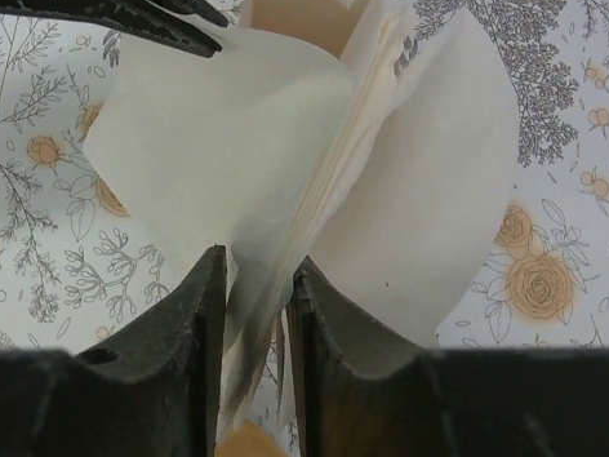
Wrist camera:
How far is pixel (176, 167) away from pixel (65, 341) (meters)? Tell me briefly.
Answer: Pixel (176, 167) and pixel (65, 341) are 0.181 meters apart.
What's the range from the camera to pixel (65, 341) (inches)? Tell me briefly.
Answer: Along the camera's viewing axis, pixel (65, 341) is 11.4 inches out.
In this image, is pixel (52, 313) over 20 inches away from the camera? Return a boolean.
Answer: false
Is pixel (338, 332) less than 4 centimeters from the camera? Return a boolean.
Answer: false
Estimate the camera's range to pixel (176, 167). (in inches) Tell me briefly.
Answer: Pixel (176, 167) has a depth from the camera of 6.6 inches.
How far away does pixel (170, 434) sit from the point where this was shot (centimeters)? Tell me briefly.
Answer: The depth of pixel (170, 434) is 6.9 centimeters.
